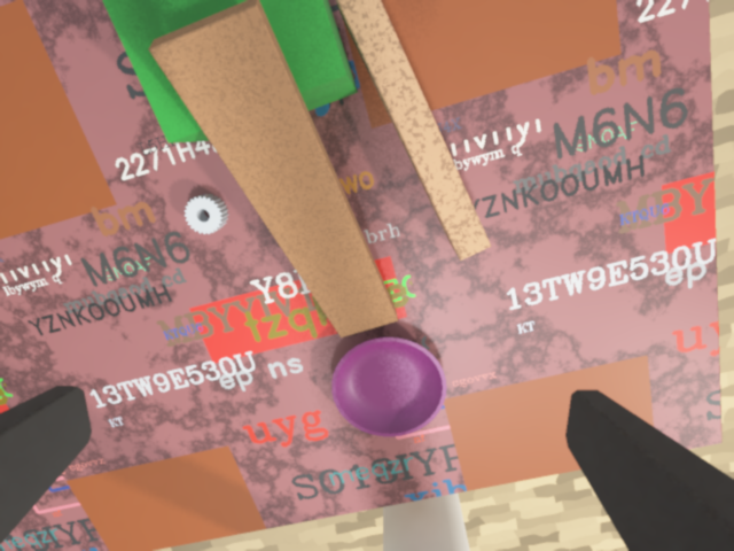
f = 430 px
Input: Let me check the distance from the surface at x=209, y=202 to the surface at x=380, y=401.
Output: About 196 millimetres.
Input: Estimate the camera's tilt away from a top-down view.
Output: About 19 degrees.
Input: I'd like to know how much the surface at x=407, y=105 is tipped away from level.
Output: About 0 degrees.
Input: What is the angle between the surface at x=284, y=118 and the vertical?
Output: About 60 degrees.
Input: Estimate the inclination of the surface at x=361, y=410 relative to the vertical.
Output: About 53 degrees.
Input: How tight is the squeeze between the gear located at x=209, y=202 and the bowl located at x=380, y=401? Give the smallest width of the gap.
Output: About 126 millimetres.
